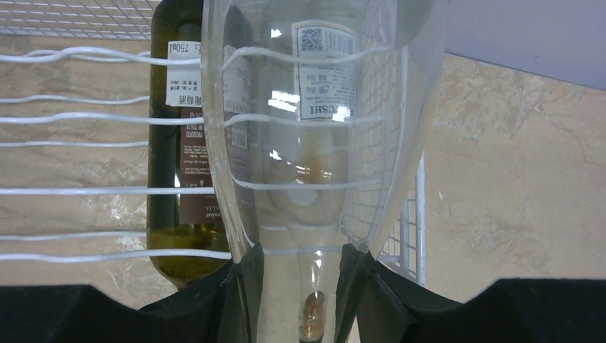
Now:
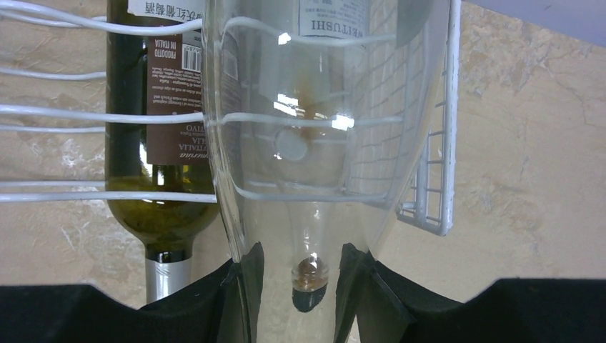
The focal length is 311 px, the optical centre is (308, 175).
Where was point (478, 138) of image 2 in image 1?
[477, 181]
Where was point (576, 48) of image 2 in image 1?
[569, 92]
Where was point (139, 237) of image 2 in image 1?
[173, 282]
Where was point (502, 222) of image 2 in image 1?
[507, 259]
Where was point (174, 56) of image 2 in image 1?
[201, 135]
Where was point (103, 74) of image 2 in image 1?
[145, 143]
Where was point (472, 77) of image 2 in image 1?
[467, 124]
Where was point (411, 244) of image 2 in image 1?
hidden
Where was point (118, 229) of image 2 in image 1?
[155, 271]
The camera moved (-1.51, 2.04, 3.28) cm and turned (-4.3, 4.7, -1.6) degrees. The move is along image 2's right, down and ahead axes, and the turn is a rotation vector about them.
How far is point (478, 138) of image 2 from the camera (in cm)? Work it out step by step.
Same point in image 1: (477, 181)
Lens distortion: small
Corrected for the turn = (477, 181) rotated by (4.3, -4.7, 1.6) degrees = (446, 162)
Parallax in x = 446 - 478 = -32 px
Pixels from centre = 446 - 308 = 138 px
Depth = (focal length · move right - pixels from centre · move ahead) / parallax = (311 · (-1.51) - 138 · 3.28) / (-32) = (-469.61 - 452.64) / (-32) = -922.25 / (-32) = 28.8 cm
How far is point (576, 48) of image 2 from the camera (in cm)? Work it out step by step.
Same point in image 1: (569, 92)
Lens distortion: small
Corrected for the turn = (569, 92) rotated by (4.3, -4.7, 1.6) degrees = (536, 79)
Parallax in x = 536 - 576 = -40 px
Pixels from centre = 536 - 308 = 228 px
Depth = (focal length · move right - pixels from centre · move ahead) / parallax = (311 · (-1.51) - 228 · 3.28) / (-40) = (-469.61 - 747.84) / (-40) = -1217.45 / (-40) = 30.4 cm
